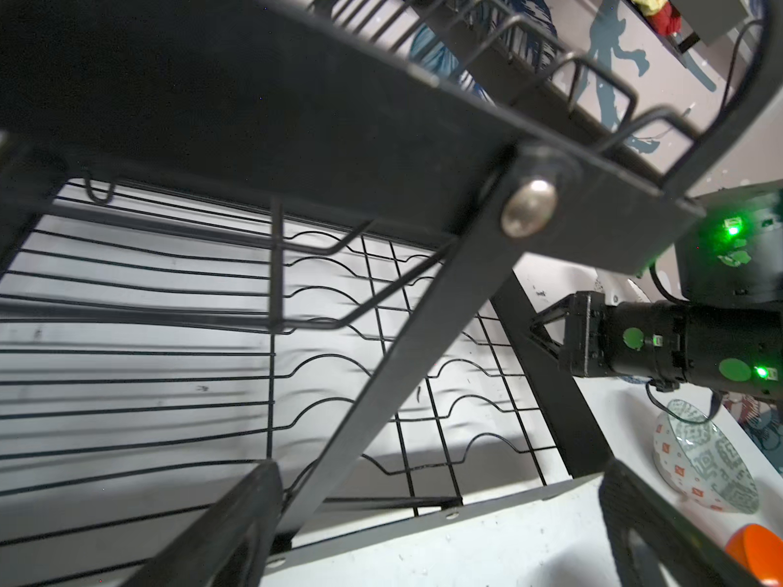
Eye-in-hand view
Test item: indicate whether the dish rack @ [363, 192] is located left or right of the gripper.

left

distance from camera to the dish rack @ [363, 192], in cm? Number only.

5.4

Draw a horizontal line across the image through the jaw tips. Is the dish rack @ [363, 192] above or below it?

above

